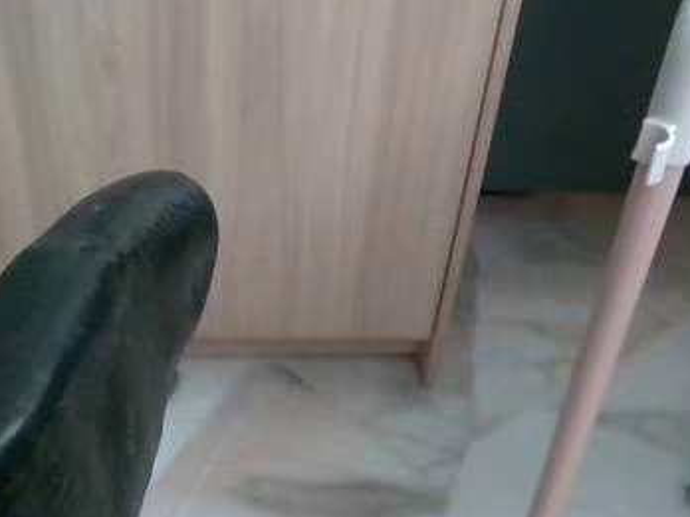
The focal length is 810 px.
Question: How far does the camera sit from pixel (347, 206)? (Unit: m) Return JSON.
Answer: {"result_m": 0.92}

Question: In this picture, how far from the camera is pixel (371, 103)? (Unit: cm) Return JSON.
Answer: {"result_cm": 84}

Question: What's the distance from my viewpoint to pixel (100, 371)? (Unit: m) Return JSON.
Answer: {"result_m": 0.07}

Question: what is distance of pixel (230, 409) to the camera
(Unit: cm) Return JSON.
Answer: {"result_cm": 106}

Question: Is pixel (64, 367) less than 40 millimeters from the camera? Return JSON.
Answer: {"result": false}

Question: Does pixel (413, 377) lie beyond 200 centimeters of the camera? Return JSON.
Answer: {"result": false}

